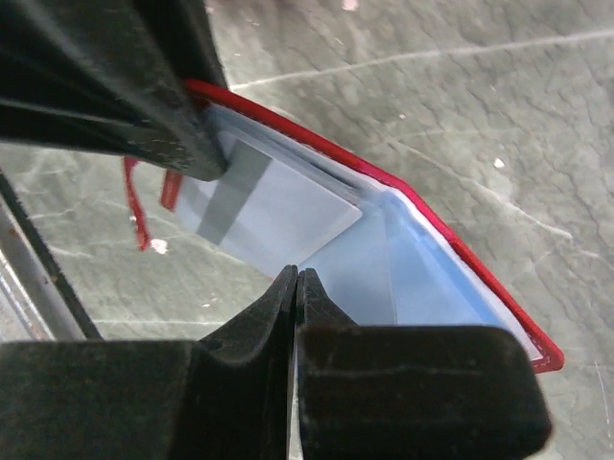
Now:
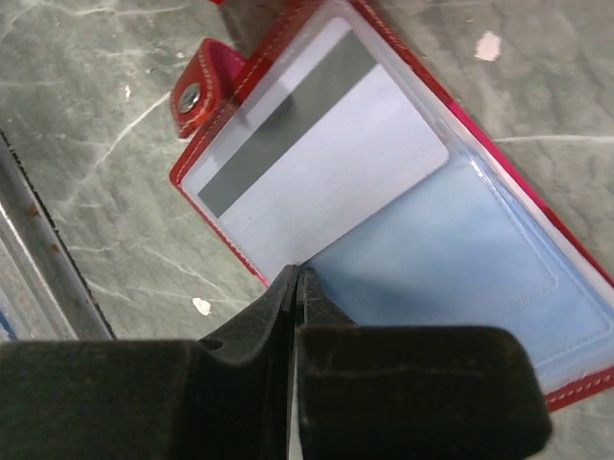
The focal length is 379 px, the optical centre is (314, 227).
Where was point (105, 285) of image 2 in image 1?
[67, 247]
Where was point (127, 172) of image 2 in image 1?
hidden
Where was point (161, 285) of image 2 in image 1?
[121, 233]
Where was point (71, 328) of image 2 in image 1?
[32, 302]
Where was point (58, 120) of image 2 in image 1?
hidden
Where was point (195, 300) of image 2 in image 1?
[152, 241]
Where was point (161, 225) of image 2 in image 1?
[120, 177]
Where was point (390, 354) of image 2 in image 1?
on the gripper
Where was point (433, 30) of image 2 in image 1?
out of view
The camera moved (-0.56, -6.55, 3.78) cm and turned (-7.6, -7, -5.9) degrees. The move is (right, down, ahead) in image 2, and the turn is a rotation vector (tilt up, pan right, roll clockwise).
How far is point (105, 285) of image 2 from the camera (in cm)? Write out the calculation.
In image 1: (67, 247)
Lens distortion: small
Without the rotation = (67, 247) rotated by (7.6, 7, 5.9) degrees = (129, 175)
Shift in y = 175 − 285 = -110 px
Pixels from centre = 175 − 227 = -52 px
Depth = (focal length × move down − pixels from centre × move ahead) / shift = (379 × (-6.55) − (-52) × 3.78) / (-110) = (-2482.45 − (-196.56)) / (-110) = -2285.89 / (-110) = 20.8 cm
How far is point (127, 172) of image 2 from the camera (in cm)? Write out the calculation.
In image 1: hidden, so can't triangulate
Estimated depth ≈ 17.5 cm
